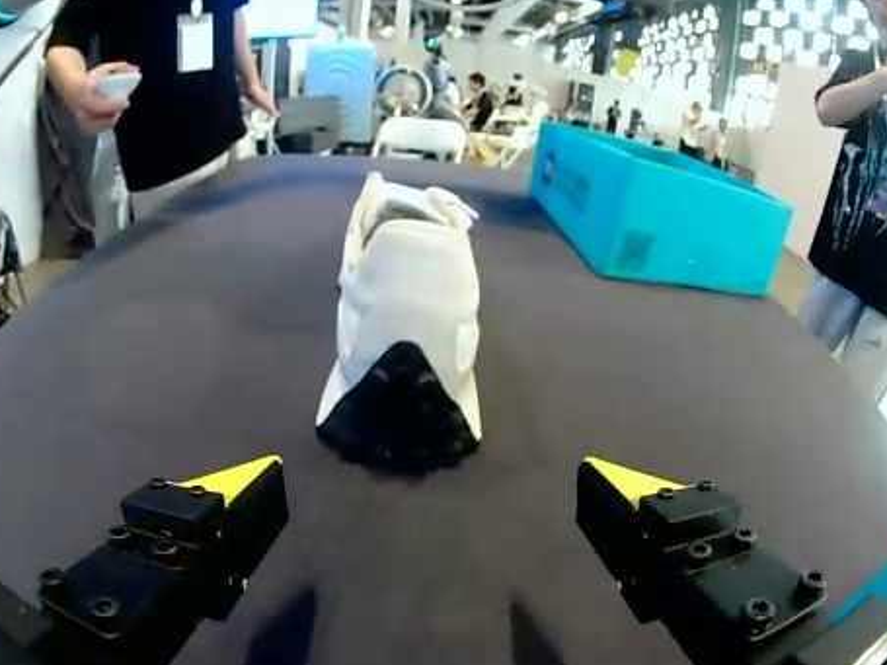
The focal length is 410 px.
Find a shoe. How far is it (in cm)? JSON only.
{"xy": [408, 316], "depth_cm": 16.8}
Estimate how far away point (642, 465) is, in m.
0.21
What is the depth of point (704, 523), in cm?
6.4
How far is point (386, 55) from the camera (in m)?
5.25
